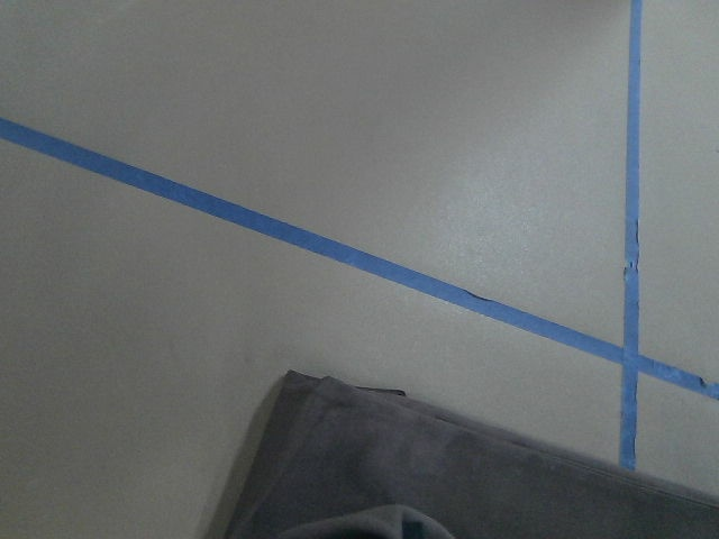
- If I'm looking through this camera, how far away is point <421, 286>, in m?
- From where the picture was taken, point <421, 286> is about 0.27 metres away.
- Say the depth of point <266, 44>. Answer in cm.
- The z-distance from the camera to point <266, 44> is 31 centimetres.
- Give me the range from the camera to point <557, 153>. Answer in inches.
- Looking through the camera, point <557, 153> is about 13 inches away.
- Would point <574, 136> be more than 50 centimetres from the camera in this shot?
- Nope
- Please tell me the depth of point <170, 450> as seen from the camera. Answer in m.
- Point <170, 450> sits 0.21 metres from the camera.
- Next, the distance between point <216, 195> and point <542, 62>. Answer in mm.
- Point <216, 195> and point <542, 62> sit about 251 millimetres from each other.
